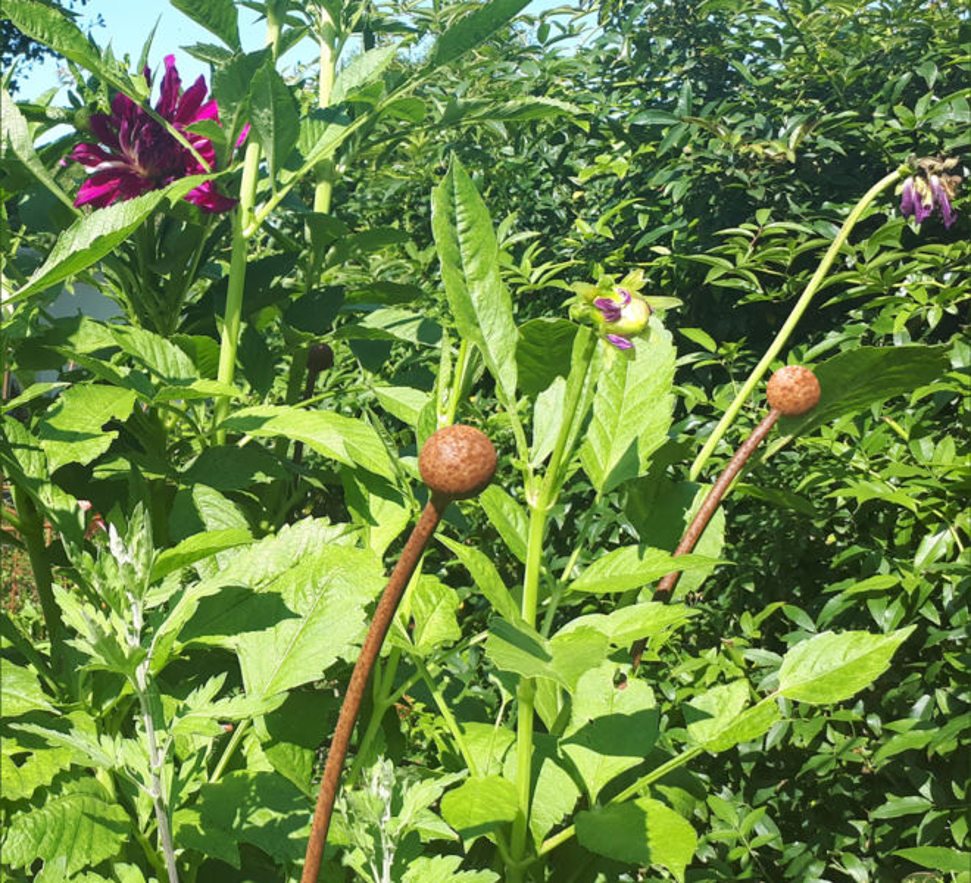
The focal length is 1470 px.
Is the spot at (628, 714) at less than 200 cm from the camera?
Yes.

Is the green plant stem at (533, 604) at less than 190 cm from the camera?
Yes.

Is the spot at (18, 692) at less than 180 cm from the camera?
Yes.

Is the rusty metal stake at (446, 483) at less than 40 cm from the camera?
No.

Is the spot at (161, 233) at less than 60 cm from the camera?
No.

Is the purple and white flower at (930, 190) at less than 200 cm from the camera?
Yes.

